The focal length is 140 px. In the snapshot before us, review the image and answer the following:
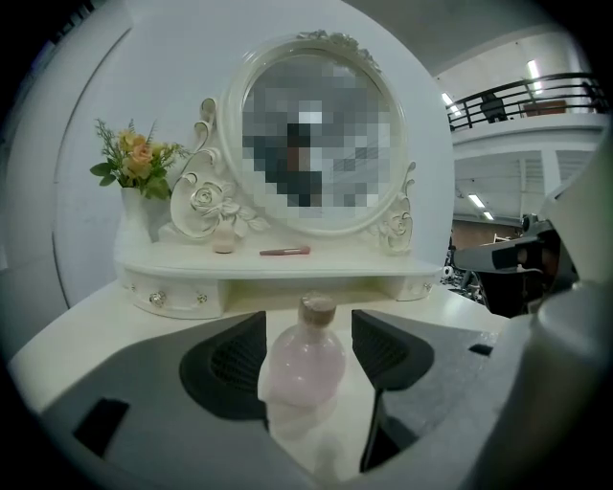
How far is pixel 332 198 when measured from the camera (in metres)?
0.34

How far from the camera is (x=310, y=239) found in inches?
13.02

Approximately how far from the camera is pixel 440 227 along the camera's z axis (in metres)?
0.48

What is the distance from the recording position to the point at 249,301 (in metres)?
0.26

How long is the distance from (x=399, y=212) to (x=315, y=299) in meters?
0.42

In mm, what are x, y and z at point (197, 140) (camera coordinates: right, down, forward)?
(-226, -211, 215)

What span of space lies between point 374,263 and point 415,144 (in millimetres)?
447

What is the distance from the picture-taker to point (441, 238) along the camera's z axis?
502 mm

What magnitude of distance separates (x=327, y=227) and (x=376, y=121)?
395 millimetres

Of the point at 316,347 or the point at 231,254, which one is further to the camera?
the point at 231,254

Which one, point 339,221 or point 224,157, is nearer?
point 224,157

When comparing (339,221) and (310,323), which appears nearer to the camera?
(310,323)

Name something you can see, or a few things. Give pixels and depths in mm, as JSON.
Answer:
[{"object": "bottle", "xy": [305, 360], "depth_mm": 106}]

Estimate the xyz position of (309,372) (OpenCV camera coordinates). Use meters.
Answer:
(0.001, 0.117, 0.104)

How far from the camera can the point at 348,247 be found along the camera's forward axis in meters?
0.37

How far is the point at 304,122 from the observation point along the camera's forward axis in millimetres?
298

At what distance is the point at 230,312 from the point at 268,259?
0.11 metres

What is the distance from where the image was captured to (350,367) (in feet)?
0.48
